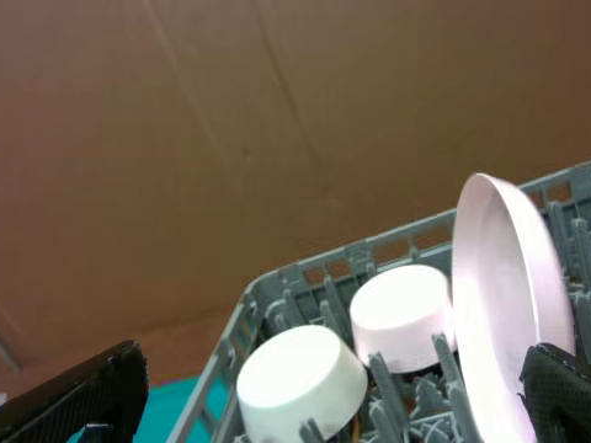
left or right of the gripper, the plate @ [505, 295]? Right
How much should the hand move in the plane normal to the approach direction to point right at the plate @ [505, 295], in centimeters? 12.7 cm to the right / 10.6 cm down
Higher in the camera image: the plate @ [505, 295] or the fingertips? The plate @ [505, 295]
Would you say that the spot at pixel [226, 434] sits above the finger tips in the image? No
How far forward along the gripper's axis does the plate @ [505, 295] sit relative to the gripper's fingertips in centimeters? Approx. 17.8 cm
